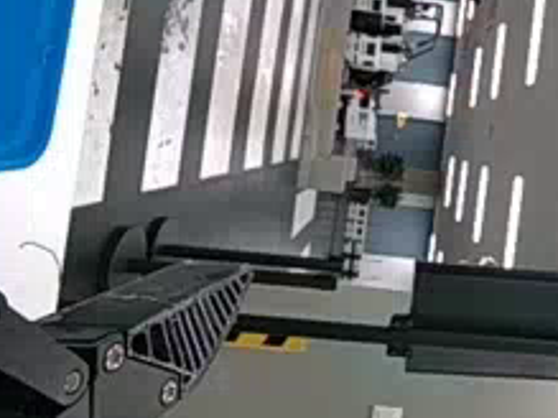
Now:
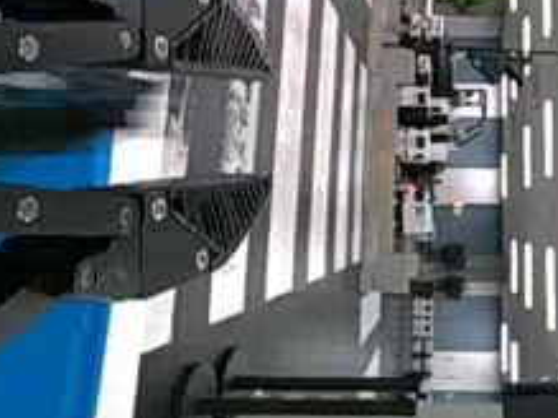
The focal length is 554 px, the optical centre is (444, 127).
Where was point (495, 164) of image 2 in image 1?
[444, 82]
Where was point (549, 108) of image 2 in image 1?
[502, 31]
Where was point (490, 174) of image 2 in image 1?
[437, 91]
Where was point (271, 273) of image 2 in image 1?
[207, 154]
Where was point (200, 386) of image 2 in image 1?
[130, 246]
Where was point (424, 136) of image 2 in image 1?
[375, 43]
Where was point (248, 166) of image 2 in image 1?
[190, 44]
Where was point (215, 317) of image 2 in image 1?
[148, 185]
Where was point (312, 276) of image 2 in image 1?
[248, 164]
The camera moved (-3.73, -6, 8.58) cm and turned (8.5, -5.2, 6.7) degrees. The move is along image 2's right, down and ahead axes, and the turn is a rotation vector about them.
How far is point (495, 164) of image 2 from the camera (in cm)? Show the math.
Match in image 1: (444, 82)
Lens distortion: small
With the camera's turn undone = (444, 82) rotated by (-8.5, 5.2, -6.7) degrees = (494, 162)
Parallax in y = 162 - 164 = -2 px, too small to triangulate
Estimated depth: about 1273.1 cm
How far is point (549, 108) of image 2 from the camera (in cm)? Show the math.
Match in image 1: (502, 31)
Lens distortion: small
With the camera's turn undone = (502, 31) rotated by (-8.5, 5.2, -6.7) degrees = (545, 104)
Parallax in x = 545 - 549 = -4 px, too small to triangulate
Estimated depth: about 880.7 cm
